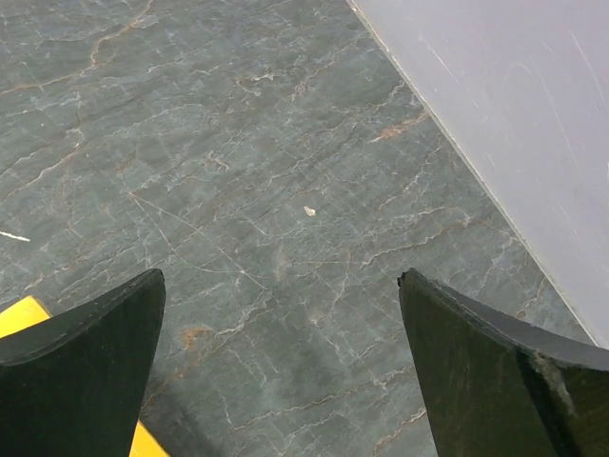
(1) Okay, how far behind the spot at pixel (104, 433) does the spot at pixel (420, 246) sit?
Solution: 21.8 centimetres.
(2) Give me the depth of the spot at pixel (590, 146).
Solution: 30.1 centimetres.
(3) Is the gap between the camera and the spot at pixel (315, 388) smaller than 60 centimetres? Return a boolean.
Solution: True
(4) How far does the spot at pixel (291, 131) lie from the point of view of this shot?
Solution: 35.4 centimetres.
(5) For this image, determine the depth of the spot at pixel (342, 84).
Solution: 39.1 centimetres.
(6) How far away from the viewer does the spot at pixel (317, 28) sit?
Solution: 42.8 centimetres.
